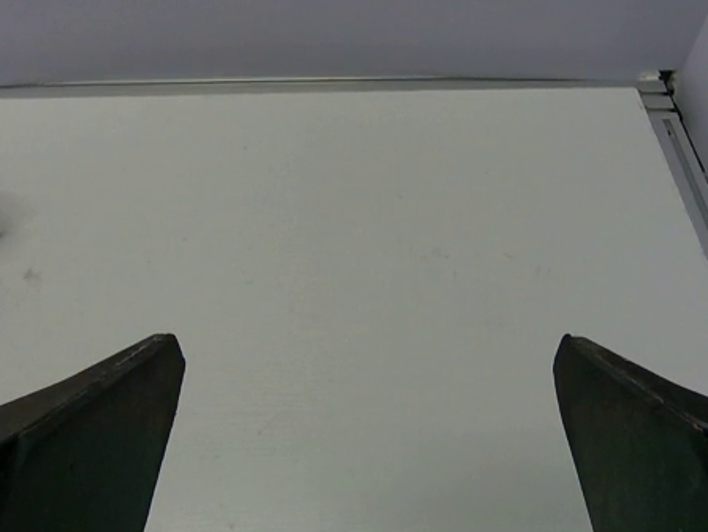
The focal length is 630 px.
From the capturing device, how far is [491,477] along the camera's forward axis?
1.453 ft

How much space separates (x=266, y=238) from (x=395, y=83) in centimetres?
27.3

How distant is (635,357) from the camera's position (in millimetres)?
495

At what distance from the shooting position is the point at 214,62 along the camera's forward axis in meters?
0.734

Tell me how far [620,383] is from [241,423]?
0.402 metres

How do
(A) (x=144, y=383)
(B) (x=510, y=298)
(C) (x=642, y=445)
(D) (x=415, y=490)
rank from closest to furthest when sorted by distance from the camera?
(C) (x=642, y=445)
(A) (x=144, y=383)
(D) (x=415, y=490)
(B) (x=510, y=298)

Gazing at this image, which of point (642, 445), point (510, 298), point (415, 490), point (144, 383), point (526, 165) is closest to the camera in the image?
point (642, 445)

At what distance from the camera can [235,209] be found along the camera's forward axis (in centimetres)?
60.6

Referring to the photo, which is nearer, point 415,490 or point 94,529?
point 94,529

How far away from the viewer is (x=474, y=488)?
43.9 cm

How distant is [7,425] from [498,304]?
47.2 centimetres

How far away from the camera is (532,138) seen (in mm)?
651

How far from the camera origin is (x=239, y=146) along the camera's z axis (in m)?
0.659

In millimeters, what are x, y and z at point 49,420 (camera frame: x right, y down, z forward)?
(-44, 23, 92)

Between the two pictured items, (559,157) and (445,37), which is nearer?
(559,157)

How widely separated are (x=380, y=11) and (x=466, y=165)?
198 mm

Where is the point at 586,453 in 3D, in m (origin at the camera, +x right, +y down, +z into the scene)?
(0.047, 0.038, 0.126)

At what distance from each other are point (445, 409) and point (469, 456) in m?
0.040

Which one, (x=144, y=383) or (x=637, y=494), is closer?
(x=637, y=494)

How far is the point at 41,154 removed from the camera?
664mm

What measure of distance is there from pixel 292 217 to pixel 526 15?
1.120 ft

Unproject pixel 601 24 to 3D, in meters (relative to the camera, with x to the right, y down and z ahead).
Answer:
(0.271, -0.265, 0.674)

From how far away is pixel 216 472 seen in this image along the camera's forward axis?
453 mm
